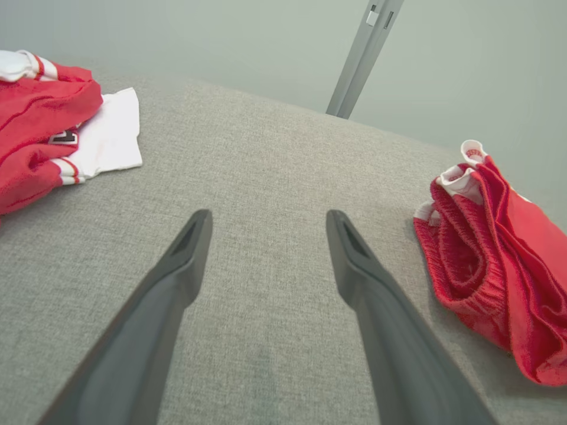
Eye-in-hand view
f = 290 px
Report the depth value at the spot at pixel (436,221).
24.9 cm

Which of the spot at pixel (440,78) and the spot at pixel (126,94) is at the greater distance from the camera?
the spot at pixel (440,78)

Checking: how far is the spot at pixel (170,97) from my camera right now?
31.9 cm

